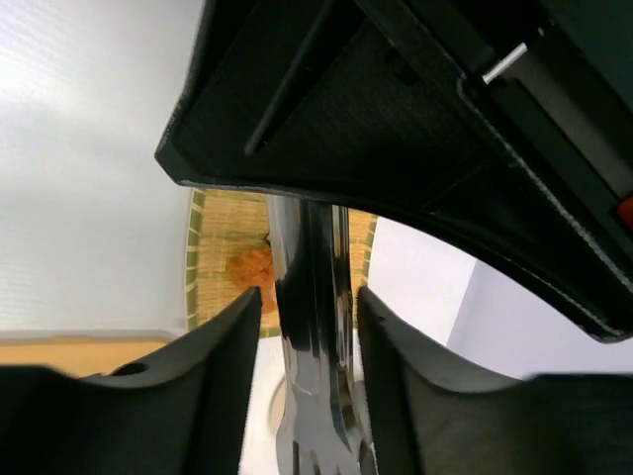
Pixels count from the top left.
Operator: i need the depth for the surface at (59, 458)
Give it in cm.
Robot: 3.6
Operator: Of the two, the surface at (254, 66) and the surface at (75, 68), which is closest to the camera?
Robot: surface at (254, 66)
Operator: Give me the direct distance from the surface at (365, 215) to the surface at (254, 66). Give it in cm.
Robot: 34.1
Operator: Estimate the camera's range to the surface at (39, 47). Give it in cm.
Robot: 23.1
